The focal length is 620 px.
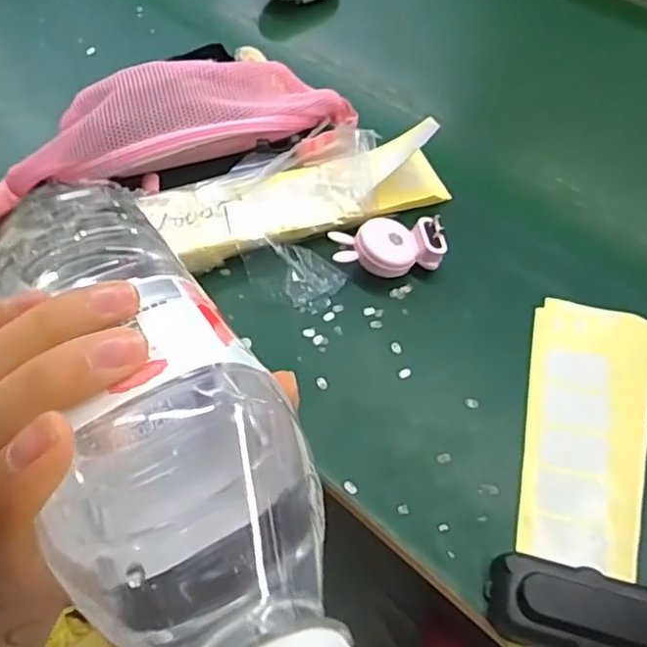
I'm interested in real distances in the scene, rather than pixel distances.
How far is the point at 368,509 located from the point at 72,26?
0.663 metres

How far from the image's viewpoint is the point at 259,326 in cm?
50.1

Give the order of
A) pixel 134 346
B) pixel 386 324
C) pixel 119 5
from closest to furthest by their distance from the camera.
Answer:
pixel 134 346
pixel 386 324
pixel 119 5

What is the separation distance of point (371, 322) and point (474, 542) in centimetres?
18.1

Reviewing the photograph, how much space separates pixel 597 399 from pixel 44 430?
42.6cm

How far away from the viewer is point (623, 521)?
16.66 inches

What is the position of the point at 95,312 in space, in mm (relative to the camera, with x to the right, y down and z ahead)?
(-57, -3, 151)

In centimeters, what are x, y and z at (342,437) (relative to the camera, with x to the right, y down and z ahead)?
(1.4, 8.3, 45.3)

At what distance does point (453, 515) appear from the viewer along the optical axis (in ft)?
1.404

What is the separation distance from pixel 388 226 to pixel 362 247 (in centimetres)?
3.1

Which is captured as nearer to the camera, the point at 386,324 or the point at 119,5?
the point at 386,324

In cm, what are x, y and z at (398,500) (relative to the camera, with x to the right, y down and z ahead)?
(5.1, 12.1, 43.1)

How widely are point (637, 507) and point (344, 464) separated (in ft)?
0.654

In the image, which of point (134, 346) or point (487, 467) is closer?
point (134, 346)

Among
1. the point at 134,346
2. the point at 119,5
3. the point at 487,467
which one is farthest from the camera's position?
the point at 119,5

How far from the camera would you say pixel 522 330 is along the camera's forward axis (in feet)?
1.655

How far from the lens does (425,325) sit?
0.506 meters

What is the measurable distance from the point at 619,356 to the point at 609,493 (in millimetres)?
106

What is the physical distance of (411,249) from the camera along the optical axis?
51.0cm

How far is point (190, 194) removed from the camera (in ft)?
1.730

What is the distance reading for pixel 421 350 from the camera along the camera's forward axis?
0.492 m

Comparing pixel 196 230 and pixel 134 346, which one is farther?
pixel 196 230

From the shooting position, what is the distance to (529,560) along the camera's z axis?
394mm
